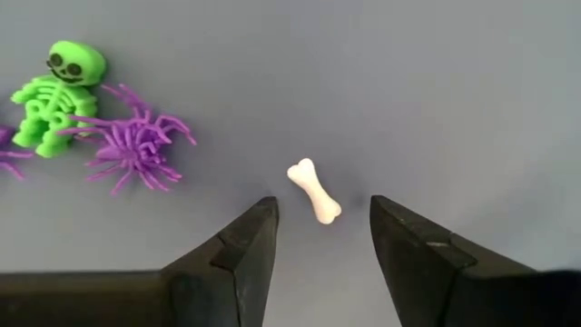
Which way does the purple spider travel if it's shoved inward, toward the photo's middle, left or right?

right

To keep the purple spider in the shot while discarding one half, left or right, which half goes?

right

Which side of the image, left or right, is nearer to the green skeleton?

left

